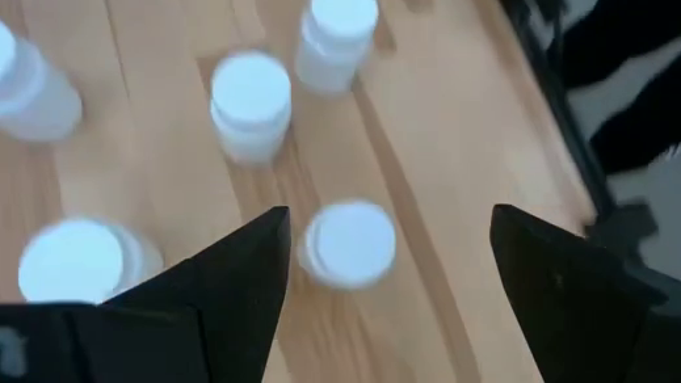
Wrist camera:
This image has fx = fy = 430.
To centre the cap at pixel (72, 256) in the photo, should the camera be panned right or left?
left
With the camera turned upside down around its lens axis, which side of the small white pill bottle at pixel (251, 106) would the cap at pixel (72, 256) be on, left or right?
right
